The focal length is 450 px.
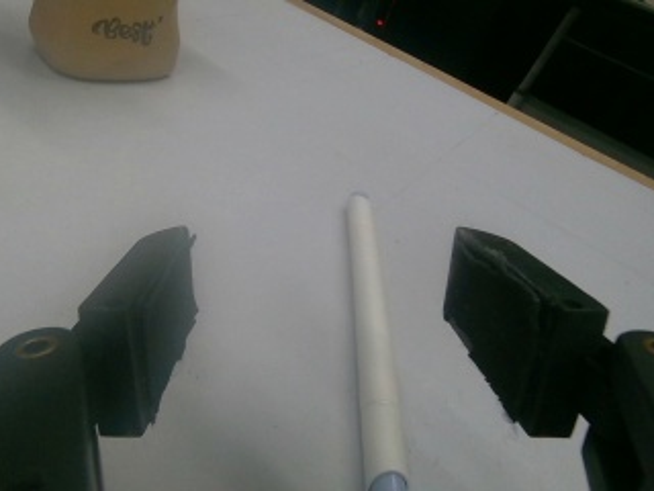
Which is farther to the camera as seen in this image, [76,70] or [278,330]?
[76,70]

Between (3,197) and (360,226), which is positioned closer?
(3,197)

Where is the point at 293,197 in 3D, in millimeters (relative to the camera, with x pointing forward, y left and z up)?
(227, 18, 25)

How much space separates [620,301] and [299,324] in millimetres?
187

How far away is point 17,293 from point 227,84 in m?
0.21

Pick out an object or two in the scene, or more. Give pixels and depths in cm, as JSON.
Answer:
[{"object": "white stick", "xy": [372, 338], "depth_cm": 16.3}, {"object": "outer wall", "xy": [103, 39], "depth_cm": 23.3}]

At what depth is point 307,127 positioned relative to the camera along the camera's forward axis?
287 millimetres

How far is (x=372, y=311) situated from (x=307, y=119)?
167 millimetres

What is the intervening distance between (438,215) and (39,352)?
22.5 centimetres

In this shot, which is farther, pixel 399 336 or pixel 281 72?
pixel 281 72

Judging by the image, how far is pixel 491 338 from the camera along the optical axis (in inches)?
3.43

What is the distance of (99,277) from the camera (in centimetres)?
15.5

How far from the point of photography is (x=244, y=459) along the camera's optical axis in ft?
0.42

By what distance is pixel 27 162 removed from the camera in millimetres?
185

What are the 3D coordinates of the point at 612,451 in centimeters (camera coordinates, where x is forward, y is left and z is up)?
(6.7, -4.1, -2.9)

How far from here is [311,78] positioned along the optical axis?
349 mm

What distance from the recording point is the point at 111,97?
24.3cm

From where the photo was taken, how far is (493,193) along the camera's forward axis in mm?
300
